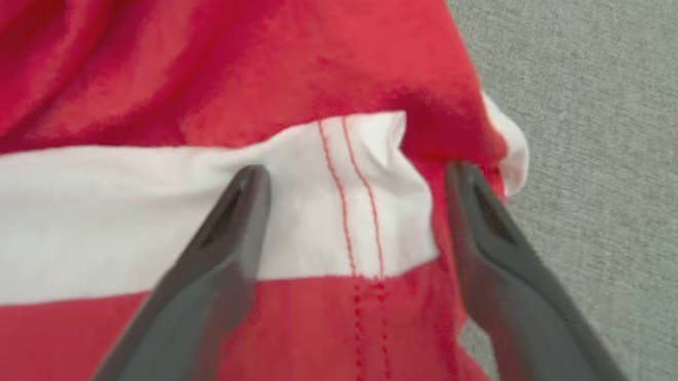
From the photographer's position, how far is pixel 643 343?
5.32 inches

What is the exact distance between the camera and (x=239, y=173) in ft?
0.322

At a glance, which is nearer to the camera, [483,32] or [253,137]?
[253,137]

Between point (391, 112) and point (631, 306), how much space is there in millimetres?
91

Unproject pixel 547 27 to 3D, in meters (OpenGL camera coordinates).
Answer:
(0.073, 0.057, -0.172)

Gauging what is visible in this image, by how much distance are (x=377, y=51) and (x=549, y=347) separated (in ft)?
0.195

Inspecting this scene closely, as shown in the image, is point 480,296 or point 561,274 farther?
point 561,274

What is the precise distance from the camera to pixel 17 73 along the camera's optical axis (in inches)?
3.90

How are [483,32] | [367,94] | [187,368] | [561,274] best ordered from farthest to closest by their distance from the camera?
1. [483,32]
2. [561,274]
3. [367,94]
4. [187,368]

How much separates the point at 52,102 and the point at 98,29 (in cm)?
1.8

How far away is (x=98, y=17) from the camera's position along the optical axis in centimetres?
9.9

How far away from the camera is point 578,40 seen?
0.173m

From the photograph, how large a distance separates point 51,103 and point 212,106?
3.3 centimetres

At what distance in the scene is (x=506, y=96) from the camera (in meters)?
0.157

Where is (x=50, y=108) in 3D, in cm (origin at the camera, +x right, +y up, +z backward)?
(-6.0, 1.7, -10.3)

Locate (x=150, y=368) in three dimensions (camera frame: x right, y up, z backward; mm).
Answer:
(-24, -22, -66)

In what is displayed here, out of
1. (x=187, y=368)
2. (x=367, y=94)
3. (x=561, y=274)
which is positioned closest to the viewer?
(x=187, y=368)

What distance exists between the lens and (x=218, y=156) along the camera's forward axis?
0.102 m

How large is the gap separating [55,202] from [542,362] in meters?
0.089

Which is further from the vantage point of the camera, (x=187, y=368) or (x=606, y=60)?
(x=606, y=60)

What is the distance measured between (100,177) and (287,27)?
0.048m

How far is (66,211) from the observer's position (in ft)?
0.324

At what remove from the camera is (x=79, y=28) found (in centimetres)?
9.7
